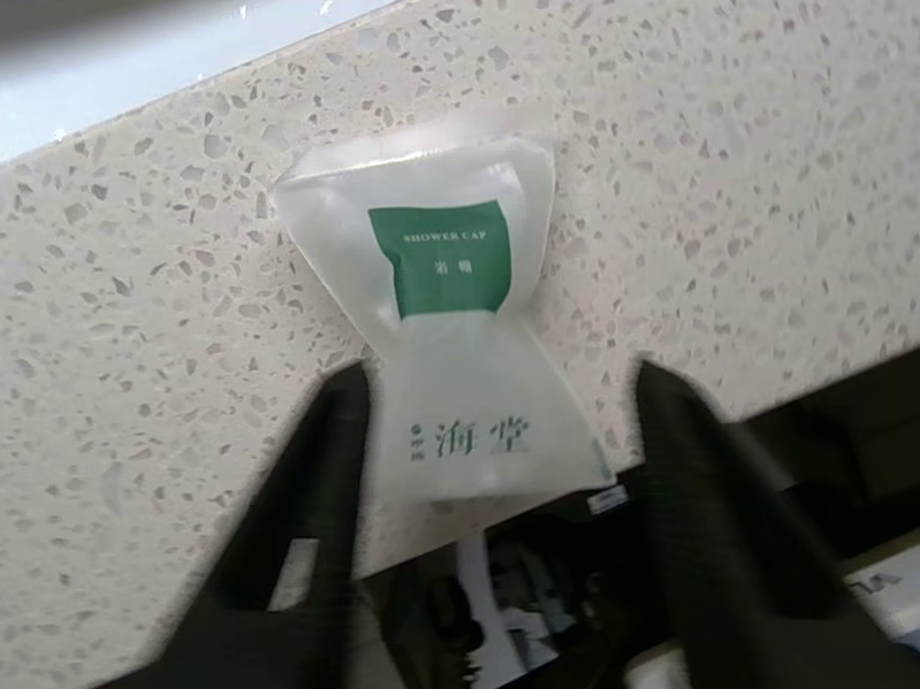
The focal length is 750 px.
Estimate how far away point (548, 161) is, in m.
0.175
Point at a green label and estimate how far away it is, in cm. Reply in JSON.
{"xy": [446, 243], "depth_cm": 15.4}
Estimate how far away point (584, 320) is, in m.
0.190
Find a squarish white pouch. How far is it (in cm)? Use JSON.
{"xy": [410, 205], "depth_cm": 15.9}
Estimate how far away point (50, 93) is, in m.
0.295
